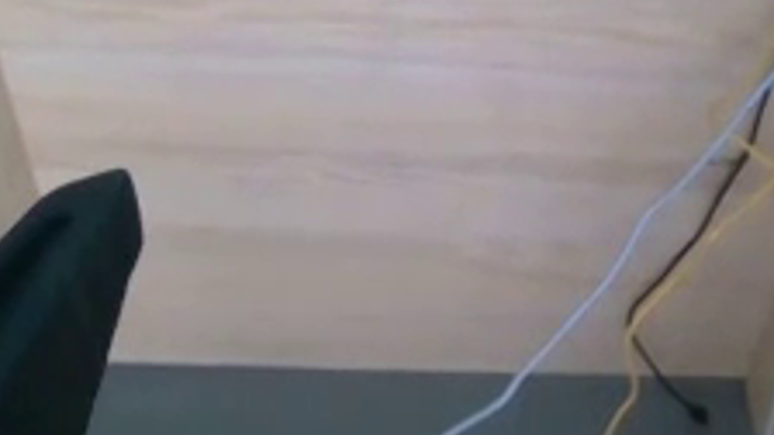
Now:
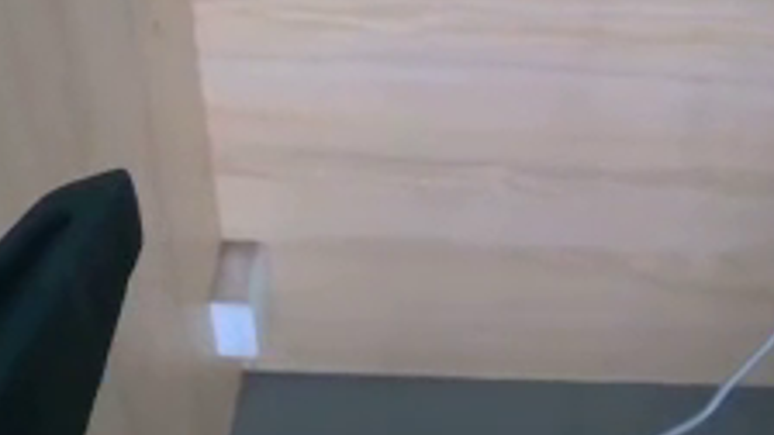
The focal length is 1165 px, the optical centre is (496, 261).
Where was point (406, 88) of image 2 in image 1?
[206, 74]
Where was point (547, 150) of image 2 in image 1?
[357, 136]
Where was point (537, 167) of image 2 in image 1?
[351, 154]
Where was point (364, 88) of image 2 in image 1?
[165, 75]
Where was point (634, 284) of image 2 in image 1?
[467, 272]
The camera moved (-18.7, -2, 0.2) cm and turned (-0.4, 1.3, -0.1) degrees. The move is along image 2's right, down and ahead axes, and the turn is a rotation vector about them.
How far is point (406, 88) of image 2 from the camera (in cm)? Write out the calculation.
In image 1: (206, 74)
Lens distortion: small
Corrected for the turn = (206, 74) rotated by (0.4, -1.3, 0.1) degrees = (178, 64)
Disparity in x = 178 − 406 = -228 px
Pixels from centre = 178 − 496 = -318 px
Depth = (focal length × move right − pixels from centre × move ahead) / disparity = (1165 × (-18.7) − (-318) × 0.2) / (-228) = (-21785.5 − (-63.6)) / (-228) = -21721.9 / (-228) = 95.3 cm
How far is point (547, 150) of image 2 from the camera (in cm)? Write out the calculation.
In image 1: (357, 136)
Lens distortion: small
Corrected for the turn = (357, 136) rotated by (0.4, -1.3, 0.1) degrees = (330, 127)
Disparity in x = 330 − 547 = -217 px
Pixels from centre = 330 − 496 = -166 px
Depth = (focal length × move right − pixels from centre × move ahead) / disparity = (1165 × (-18.7) − (-166) × 0.2) / (-217) = (-21785.5 − (-33.2)) / (-217) = -21752.3 / (-217) = 100.2 cm
